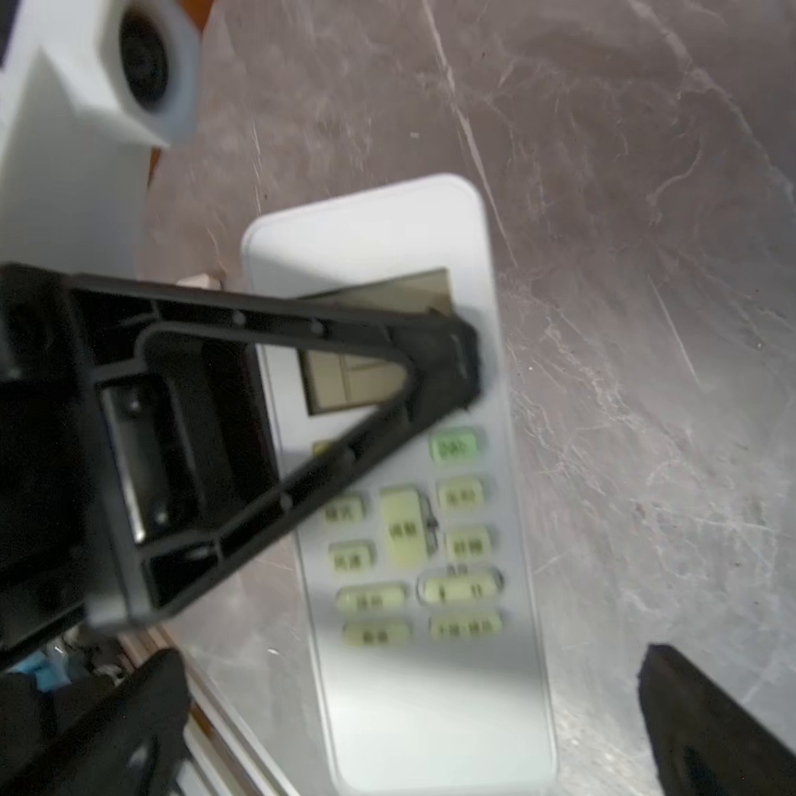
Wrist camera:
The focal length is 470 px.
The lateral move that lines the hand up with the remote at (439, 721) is 7 mm right.
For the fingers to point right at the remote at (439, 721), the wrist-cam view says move down.
